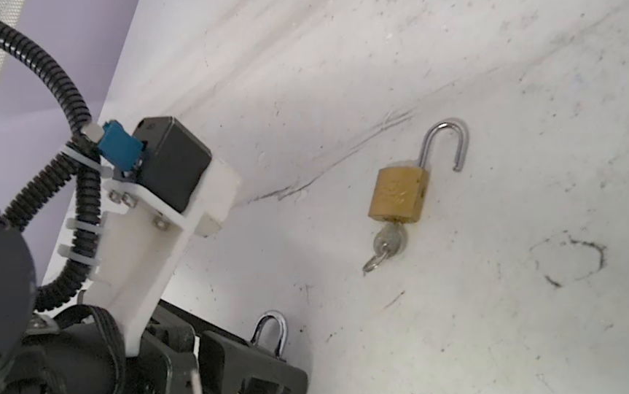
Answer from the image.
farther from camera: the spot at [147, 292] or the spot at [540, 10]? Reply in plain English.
The spot at [540, 10], I'd say.

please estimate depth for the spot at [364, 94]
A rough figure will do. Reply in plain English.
0.31 m.

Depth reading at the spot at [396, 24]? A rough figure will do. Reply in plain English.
Its depth is about 0.31 m.

